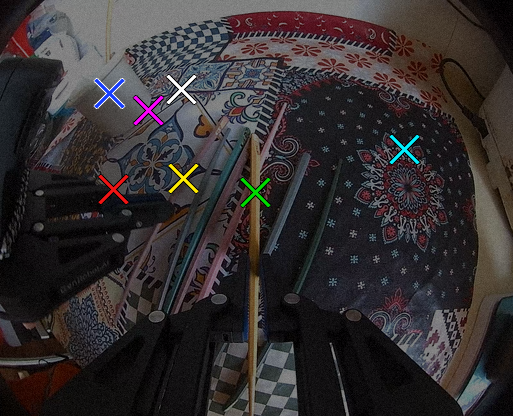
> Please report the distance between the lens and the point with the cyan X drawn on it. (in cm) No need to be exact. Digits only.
14
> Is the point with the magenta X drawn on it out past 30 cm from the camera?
No.
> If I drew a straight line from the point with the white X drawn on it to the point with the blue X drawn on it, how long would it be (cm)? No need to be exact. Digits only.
9
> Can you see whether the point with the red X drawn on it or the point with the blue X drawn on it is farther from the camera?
point with the blue X drawn on it
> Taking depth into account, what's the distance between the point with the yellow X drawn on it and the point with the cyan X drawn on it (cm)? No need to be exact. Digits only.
21
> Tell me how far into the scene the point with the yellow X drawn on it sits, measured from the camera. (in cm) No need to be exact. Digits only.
17
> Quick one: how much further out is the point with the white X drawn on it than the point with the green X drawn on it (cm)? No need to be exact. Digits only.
8
